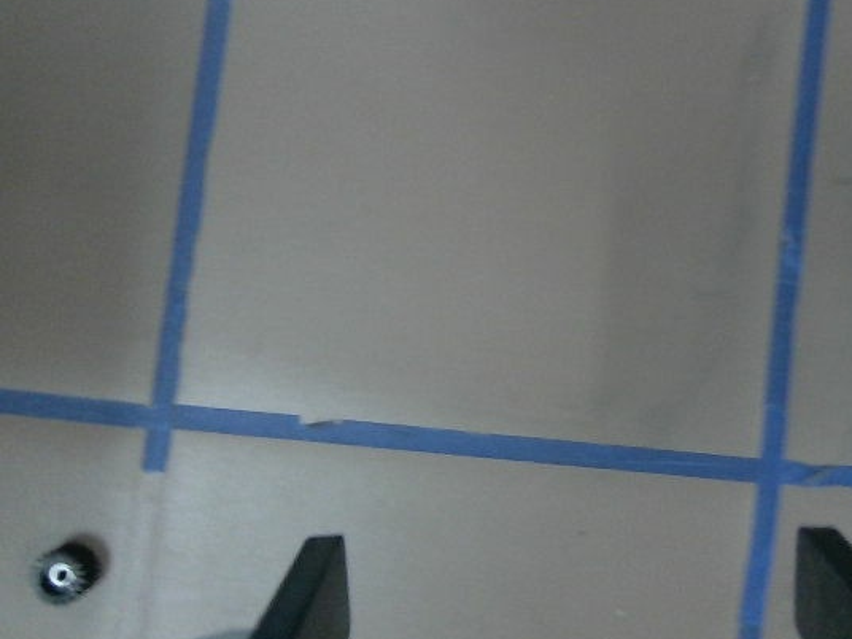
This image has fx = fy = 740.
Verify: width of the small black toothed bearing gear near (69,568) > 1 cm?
Yes
